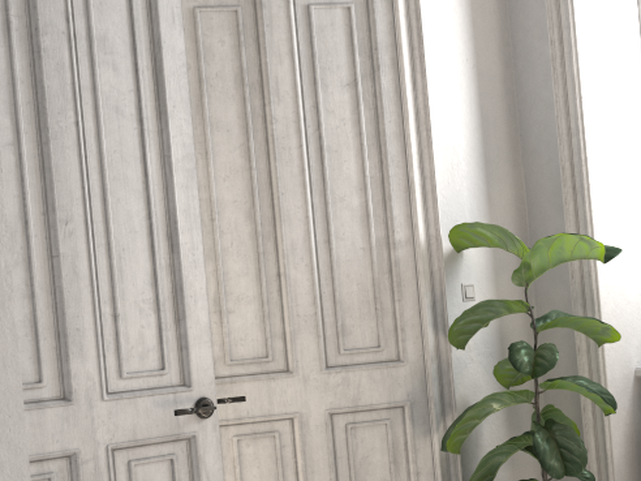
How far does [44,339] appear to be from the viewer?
388cm

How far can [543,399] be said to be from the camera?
5.38m

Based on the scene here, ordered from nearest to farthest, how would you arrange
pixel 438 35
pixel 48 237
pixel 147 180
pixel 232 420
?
pixel 48 237 < pixel 147 180 < pixel 232 420 < pixel 438 35

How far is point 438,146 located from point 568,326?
960 mm

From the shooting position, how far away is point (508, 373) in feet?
16.5

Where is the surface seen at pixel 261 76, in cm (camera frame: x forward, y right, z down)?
(490, -25, -68)

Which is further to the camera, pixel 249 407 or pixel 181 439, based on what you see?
pixel 249 407

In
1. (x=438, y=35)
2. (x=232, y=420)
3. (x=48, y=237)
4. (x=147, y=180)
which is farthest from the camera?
(x=438, y=35)

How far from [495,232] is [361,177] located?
0.61 metres

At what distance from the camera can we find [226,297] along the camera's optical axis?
4.76m

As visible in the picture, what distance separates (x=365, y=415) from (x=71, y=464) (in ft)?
4.75

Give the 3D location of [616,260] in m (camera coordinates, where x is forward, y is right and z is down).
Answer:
(5.24, 1.31, 0.09)

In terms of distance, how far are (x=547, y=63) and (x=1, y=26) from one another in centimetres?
253

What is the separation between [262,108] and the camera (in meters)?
4.89

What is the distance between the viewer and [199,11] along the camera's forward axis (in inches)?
191

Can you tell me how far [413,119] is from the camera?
505 cm

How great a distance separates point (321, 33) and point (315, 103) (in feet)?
0.99

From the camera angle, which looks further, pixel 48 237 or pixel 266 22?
pixel 266 22

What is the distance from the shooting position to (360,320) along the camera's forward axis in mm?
4916

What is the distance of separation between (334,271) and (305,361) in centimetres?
40

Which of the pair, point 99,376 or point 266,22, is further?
point 266,22

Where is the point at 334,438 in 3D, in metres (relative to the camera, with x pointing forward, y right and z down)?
(4.82, 0.06, 0.83)

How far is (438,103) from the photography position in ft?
17.0
